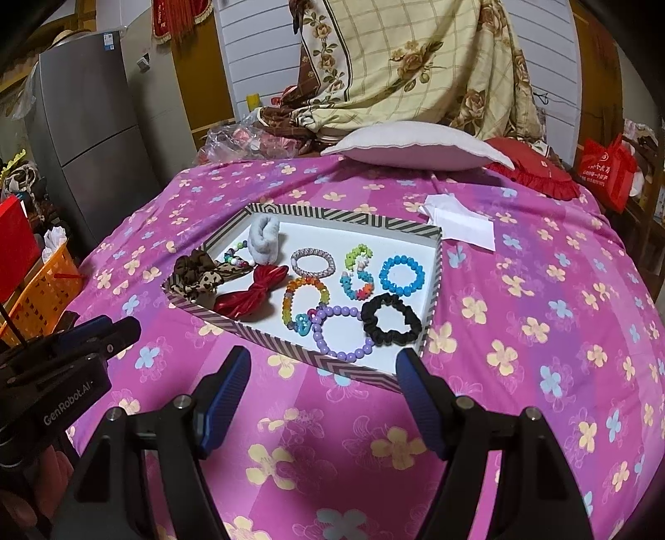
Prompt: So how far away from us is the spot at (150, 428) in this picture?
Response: 6.2 centimeters

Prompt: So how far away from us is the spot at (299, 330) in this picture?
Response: 26.3 centimeters

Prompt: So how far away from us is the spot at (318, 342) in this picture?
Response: 25.0 centimeters

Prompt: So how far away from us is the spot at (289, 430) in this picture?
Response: 19.5 centimeters

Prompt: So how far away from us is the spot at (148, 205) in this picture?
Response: 68.2 centimeters

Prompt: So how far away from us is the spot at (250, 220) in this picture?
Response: 44.7 centimeters

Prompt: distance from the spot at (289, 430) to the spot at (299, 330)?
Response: 10.5 centimeters

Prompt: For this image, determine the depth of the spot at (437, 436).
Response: 6.6 centimeters

